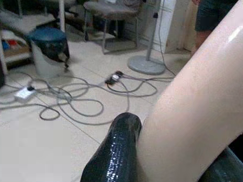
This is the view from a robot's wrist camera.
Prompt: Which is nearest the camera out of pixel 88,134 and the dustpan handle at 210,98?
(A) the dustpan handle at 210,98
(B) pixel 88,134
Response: (A) the dustpan handle at 210,98

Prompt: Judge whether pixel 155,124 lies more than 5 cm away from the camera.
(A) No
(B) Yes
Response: (B) Yes

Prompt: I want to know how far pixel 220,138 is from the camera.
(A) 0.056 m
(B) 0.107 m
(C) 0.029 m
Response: (A) 0.056 m

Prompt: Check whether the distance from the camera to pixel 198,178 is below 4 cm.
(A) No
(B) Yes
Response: (A) No

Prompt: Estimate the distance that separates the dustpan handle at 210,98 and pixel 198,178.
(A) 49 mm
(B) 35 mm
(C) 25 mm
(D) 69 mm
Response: (C) 25 mm

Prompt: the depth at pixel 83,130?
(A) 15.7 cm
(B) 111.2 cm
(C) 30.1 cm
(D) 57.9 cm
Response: (B) 111.2 cm

